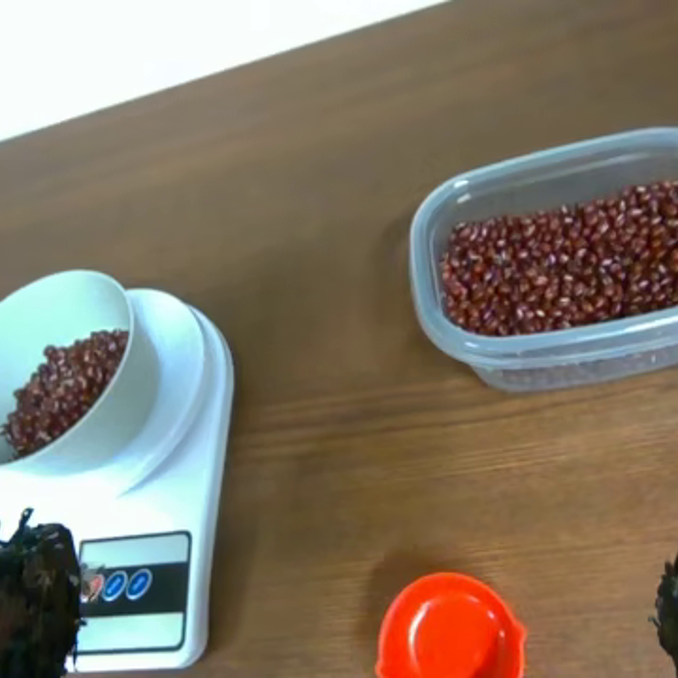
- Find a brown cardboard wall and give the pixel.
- The camera can't see the brown cardboard wall from here.
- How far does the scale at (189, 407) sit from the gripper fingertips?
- Looks like 26.6 cm.
